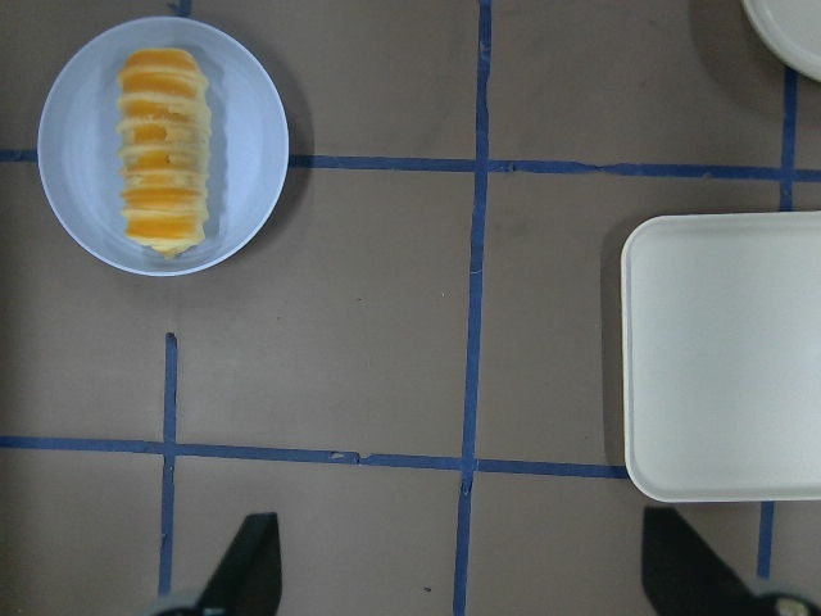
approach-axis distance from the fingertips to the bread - 297 millimetres
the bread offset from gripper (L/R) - 196 millimetres to the left
